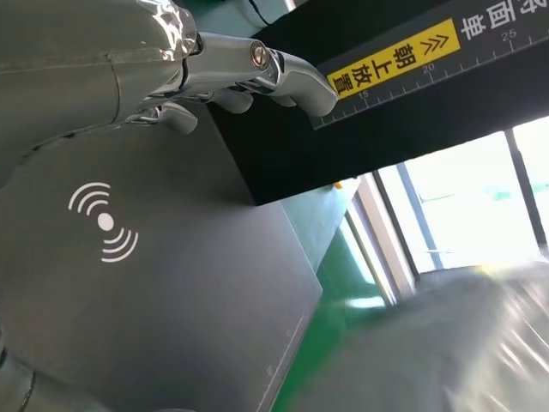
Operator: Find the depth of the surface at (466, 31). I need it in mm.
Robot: 272 mm.
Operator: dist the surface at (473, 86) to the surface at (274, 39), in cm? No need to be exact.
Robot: 16 cm.
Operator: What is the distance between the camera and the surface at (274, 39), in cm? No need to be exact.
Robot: 33 cm.
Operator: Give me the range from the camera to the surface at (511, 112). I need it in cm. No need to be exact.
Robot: 28 cm.
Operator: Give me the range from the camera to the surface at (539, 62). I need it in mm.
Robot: 264 mm.
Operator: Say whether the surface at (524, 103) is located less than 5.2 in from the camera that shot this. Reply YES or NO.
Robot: NO.
